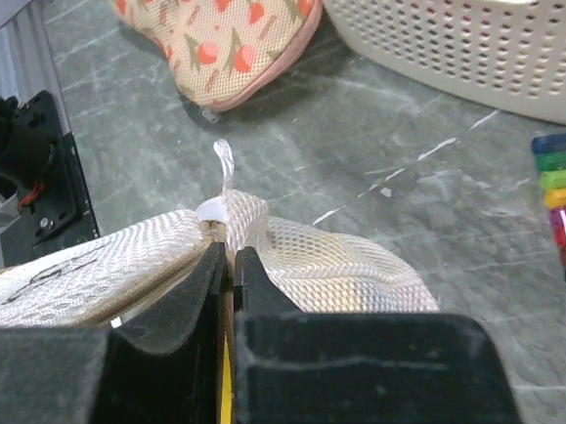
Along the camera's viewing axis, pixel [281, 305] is 9.0 centimetres out.
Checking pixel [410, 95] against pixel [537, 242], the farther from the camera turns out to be pixel [410, 95].
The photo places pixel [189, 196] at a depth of 39.2 centimetres.
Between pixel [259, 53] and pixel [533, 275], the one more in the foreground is pixel [533, 275].
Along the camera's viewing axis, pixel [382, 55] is 33.2 centimetres out.
